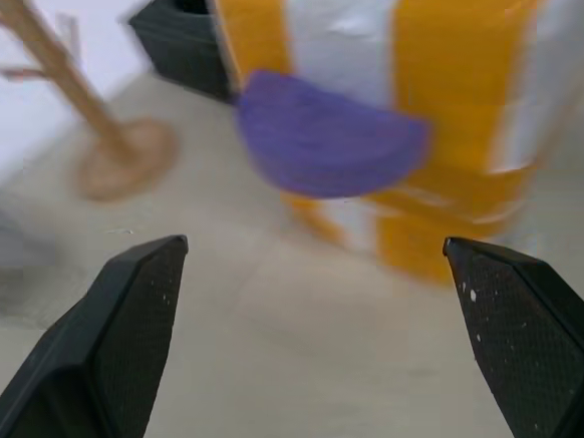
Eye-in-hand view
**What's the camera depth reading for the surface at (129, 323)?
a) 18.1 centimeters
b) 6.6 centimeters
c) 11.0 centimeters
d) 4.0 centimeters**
b

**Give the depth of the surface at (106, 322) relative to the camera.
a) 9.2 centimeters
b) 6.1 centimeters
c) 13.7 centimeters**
b

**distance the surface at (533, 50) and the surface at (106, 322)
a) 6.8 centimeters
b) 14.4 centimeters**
b

